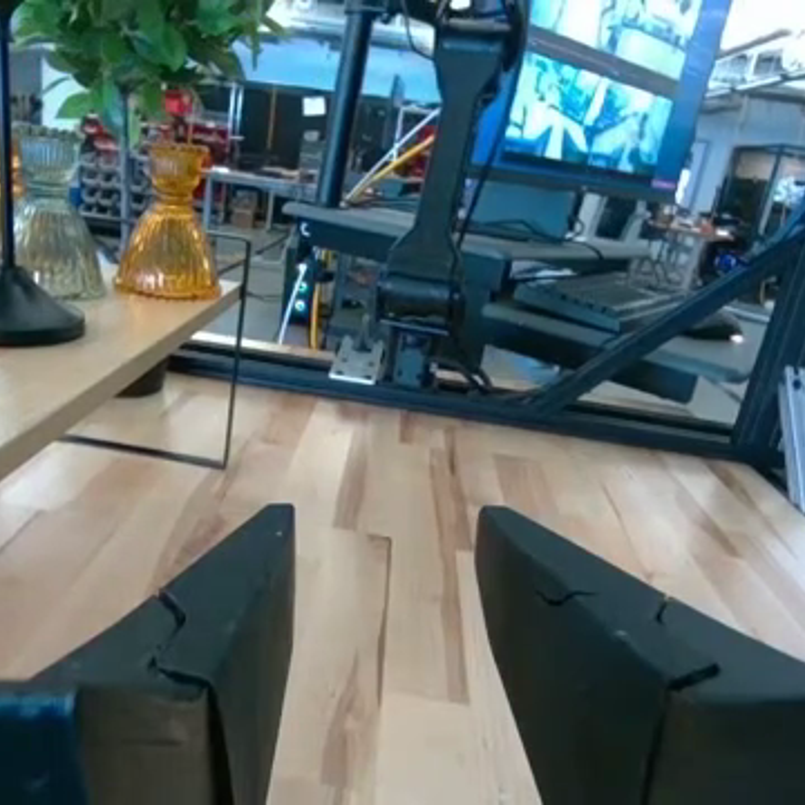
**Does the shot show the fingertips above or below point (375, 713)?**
above

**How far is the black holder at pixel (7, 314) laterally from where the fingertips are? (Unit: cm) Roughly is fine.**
left by 19

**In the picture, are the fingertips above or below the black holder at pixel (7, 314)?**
below

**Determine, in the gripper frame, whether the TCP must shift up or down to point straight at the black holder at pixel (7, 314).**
down

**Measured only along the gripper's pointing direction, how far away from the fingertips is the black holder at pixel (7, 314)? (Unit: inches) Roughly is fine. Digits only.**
12

